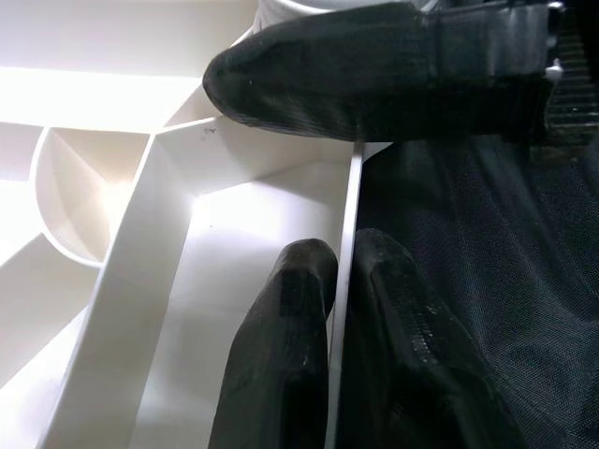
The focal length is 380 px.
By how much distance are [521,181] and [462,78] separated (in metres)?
0.08

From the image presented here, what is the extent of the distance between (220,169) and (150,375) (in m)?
0.08

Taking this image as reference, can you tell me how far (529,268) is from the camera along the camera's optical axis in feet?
0.41

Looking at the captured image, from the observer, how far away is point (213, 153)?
0.14 m

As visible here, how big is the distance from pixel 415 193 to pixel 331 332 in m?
0.08

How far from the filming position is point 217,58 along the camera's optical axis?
9.6 cm

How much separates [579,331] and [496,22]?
98 millimetres

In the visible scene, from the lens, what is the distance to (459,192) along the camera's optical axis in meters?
0.14

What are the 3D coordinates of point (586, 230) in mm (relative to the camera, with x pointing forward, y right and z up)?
(127, 95, -3)

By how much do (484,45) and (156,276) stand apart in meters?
0.12

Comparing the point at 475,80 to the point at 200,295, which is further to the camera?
the point at 200,295

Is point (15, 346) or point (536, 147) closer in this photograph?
point (536, 147)

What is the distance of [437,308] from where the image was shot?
64mm

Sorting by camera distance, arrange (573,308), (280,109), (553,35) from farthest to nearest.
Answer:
(573,308)
(280,109)
(553,35)

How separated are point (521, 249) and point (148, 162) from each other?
0.430 ft

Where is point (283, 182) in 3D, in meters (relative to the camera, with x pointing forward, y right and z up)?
(0.158, -0.008, 0.016)

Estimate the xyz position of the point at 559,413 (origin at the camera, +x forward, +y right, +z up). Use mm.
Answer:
(108, 73, -55)

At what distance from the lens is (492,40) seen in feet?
0.23

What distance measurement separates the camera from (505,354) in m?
0.12

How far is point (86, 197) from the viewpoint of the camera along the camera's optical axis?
6.05 inches

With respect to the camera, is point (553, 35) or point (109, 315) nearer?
point (553, 35)

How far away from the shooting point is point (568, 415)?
0.11 m

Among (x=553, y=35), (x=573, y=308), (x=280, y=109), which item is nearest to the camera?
(x=553, y=35)
